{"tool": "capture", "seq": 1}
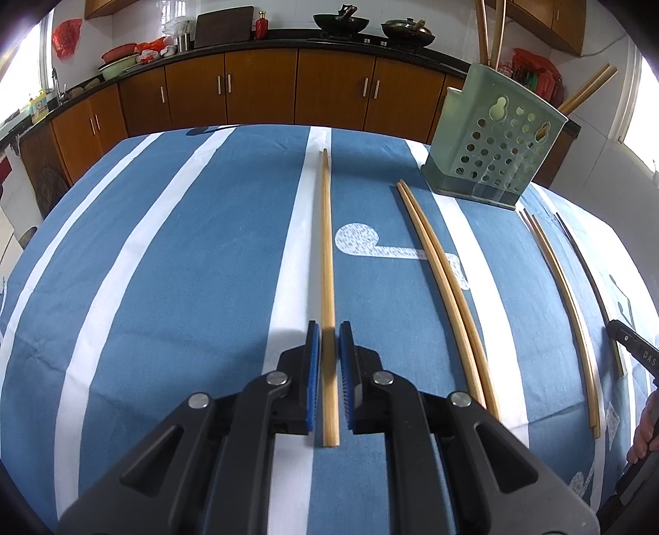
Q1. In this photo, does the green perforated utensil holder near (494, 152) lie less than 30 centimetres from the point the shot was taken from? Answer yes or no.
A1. Yes.

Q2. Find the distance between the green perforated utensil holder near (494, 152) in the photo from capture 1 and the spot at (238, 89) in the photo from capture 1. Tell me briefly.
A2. Roughly 134.8 centimetres in a straight line.

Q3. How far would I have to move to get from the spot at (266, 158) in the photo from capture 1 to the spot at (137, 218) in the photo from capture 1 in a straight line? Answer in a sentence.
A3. The distance is about 14.5 centimetres.

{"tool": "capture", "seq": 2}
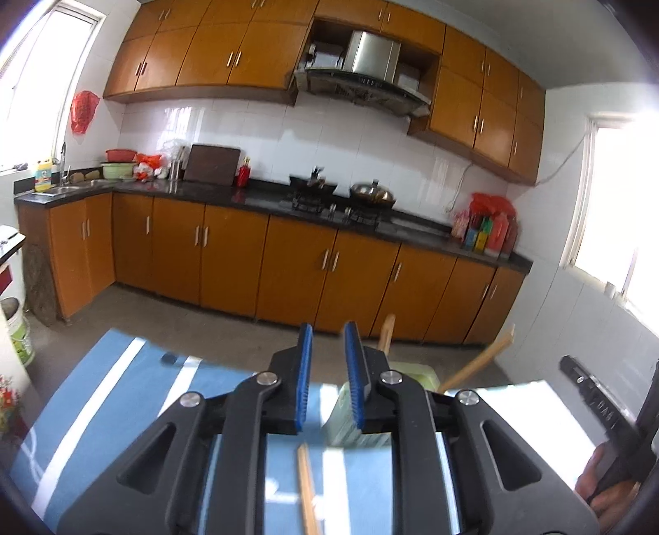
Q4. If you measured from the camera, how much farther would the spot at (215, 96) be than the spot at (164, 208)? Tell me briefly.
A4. 20.8 centimetres farther.

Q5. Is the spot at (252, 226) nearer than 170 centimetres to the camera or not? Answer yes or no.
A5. Yes.

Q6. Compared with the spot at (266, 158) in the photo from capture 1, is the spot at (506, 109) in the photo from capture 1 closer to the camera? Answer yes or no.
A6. Yes.

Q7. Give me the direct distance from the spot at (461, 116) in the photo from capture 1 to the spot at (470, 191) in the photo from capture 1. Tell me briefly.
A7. About 8.9 centimetres, straight-line.

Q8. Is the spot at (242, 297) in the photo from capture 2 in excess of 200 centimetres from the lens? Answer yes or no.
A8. No.

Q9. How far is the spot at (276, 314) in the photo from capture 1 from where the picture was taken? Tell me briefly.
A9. Close to 13.8 centimetres.

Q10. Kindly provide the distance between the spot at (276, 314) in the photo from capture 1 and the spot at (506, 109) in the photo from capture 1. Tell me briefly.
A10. Around 25.5 centimetres, point to point.

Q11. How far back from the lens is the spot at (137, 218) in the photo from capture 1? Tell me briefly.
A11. Somewhere near 17.4 centimetres.

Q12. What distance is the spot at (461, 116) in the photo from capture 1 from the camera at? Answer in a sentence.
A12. The depth is 17.7 centimetres.

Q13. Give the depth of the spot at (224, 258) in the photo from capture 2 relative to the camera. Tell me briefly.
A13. Depth: 141.2 centimetres.

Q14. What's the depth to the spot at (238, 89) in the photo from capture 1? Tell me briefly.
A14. Roughly 103.4 centimetres from the viewpoint.

